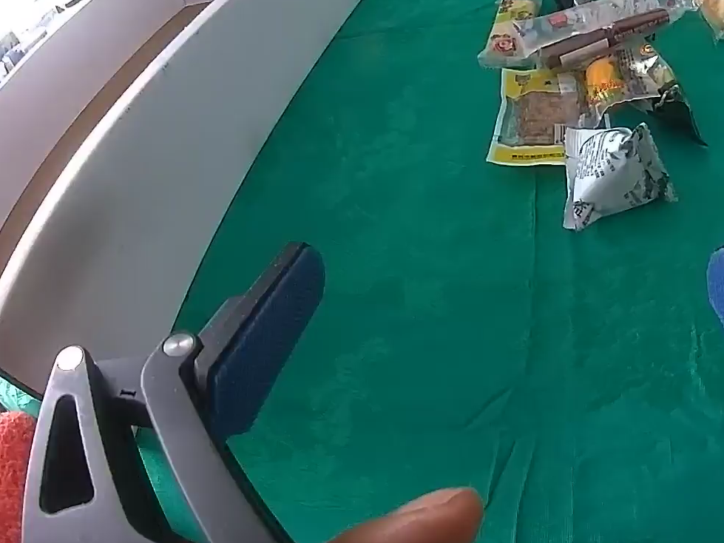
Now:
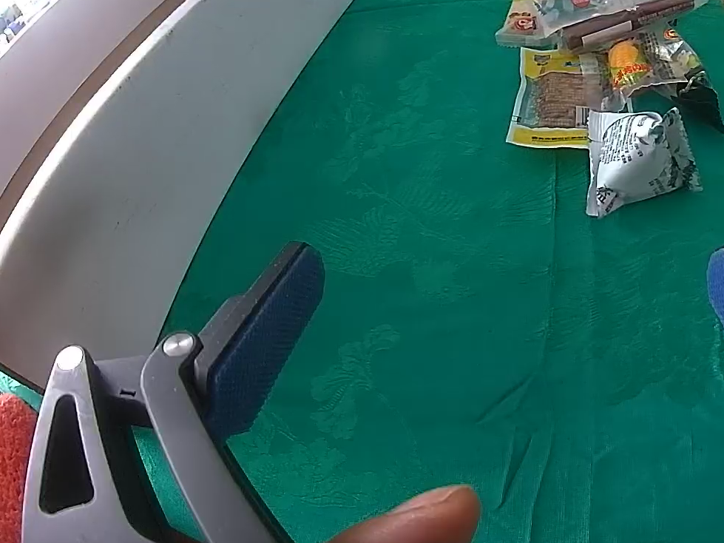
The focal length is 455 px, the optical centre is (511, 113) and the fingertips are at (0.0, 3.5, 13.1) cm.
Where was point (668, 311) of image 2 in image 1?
[646, 320]
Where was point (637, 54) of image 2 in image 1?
[612, 71]
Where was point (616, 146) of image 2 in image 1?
[590, 162]
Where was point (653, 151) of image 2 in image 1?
[625, 165]
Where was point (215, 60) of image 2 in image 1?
[210, 88]
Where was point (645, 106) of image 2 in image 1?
[621, 121]
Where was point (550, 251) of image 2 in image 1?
[531, 265]
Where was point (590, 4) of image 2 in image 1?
[568, 23]
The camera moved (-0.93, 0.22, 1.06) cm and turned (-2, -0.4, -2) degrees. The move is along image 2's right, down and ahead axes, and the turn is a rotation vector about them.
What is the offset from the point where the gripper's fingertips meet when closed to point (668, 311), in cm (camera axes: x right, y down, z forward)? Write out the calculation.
Same point in image 1: (646, 320)
Lens distortion: too large to triangulate
Depth by eye ~ 17.4 cm
Right of the camera ~ 6.7 cm
Down from the camera ~ 8.5 cm
From the fingertips = (right, down, depth) - fingertips = (6.7, 8.5, 17.4) - (0.0, 3.5, 13.1) = (6.7, 5.0, 4.3) cm
Between the fingers? no
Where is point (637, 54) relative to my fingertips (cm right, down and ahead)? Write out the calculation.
Same point in image 1: (612, 71)
Lens distortion: too large to triangulate
Depth by eye ~ 25.9 cm
Right of the camera ~ 7.4 cm
Down from the camera ~ -3.5 cm
From the fingertips = (right, down, depth) - fingertips = (7.4, -3.5, 25.9) - (0.0, 3.5, 13.1) = (7.4, -7.0, 12.8) cm
Between the fingers? no
